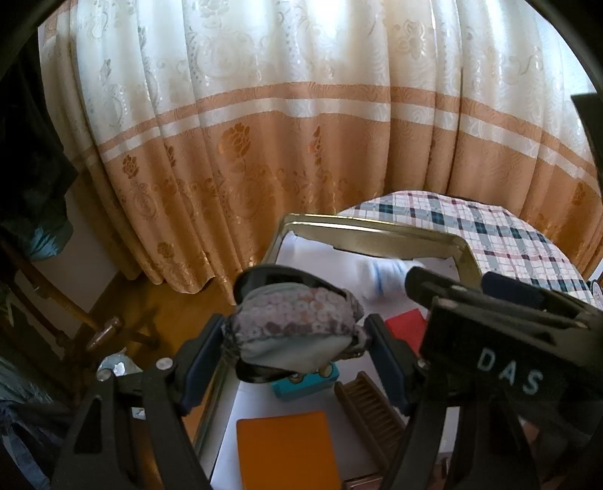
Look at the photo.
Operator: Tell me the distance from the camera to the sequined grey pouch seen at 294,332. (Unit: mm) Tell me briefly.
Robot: Approximately 74 mm.
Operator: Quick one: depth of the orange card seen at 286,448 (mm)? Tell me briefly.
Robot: Estimated at 68 mm.
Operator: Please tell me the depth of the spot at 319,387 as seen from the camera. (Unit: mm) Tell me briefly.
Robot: The depth is 136 mm.
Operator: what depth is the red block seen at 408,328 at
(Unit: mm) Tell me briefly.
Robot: Its depth is about 147 mm.
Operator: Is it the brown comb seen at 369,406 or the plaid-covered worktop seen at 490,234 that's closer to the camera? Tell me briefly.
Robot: The brown comb, I think.
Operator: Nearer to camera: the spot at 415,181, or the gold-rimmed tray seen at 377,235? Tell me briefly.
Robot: the gold-rimmed tray seen at 377,235
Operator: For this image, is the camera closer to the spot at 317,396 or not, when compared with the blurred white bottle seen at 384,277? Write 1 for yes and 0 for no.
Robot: 1
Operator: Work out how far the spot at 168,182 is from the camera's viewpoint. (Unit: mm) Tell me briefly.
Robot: It's roughly 618 mm from the lens.
